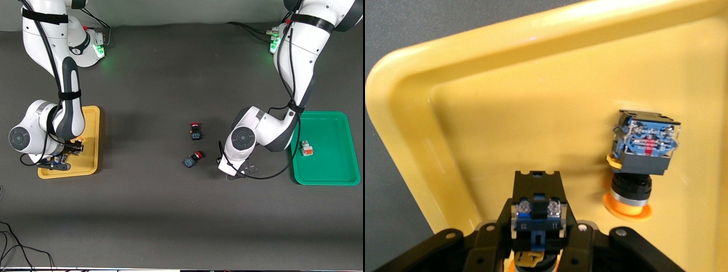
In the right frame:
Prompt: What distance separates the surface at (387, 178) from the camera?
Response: about 0.190m

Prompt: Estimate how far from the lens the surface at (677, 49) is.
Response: about 0.152m

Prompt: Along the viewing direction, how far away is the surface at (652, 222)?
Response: about 0.208m

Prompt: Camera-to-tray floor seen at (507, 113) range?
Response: about 0.167m

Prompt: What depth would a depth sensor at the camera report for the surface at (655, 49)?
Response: about 0.152m

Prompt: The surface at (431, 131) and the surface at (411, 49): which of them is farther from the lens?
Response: the surface at (431, 131)

